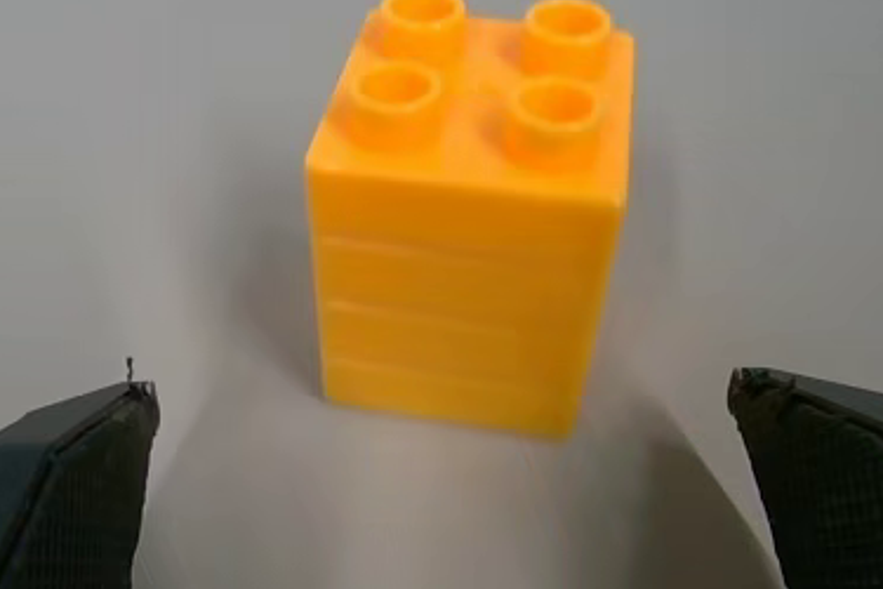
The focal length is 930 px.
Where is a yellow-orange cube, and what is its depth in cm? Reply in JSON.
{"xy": [472, 144], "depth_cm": 9.4}
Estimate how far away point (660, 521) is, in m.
0.106
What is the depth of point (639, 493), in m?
0.110
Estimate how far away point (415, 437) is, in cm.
11.3
